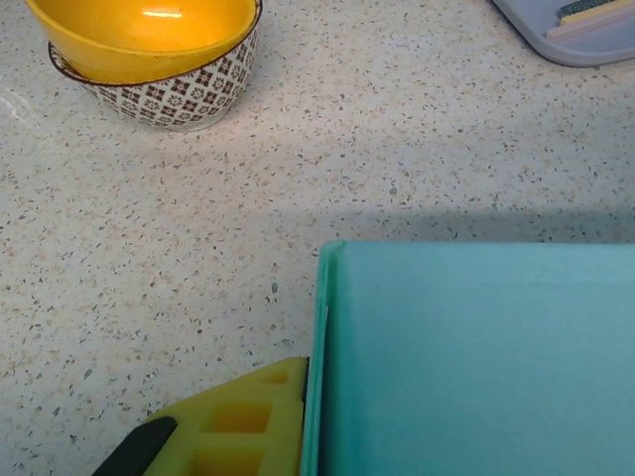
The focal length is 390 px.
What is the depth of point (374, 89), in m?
0.260
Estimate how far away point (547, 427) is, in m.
0.122
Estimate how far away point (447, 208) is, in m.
0.209
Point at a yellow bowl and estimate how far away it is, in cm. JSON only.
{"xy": [131, 30], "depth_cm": 22.2}
